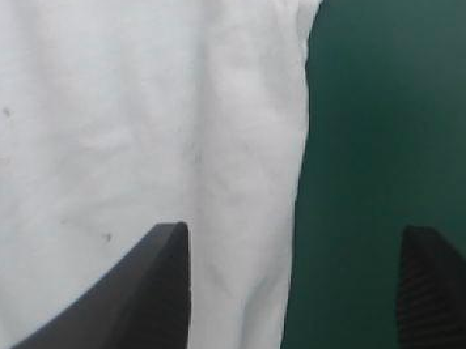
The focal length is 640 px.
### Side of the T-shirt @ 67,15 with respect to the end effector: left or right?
left

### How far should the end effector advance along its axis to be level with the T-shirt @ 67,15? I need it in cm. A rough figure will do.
10

